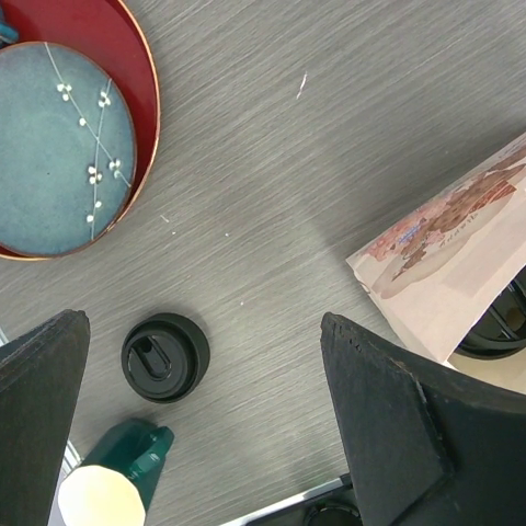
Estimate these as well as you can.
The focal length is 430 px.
**tcp to the black lid near <164, 350> along the approach axis, how far**
Roughly 0.128 m ahead of the tips.

**sideways move needed to align with the red plate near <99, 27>?**
It comes to 0.107 m to the left.

**How far ahead of your fingertips is the red plate, counting only the way the gripper faces?**
About 0.372 m along the axis.

**am i left of the black lid near <164, 350>
Yes or no?**
no

